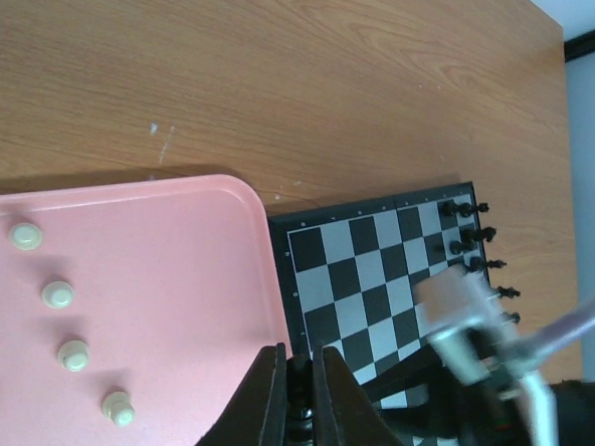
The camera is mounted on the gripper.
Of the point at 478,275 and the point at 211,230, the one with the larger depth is the point at 478,275.
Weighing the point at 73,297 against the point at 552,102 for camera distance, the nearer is the point at 73,297.
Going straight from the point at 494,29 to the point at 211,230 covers 514 millimetres.
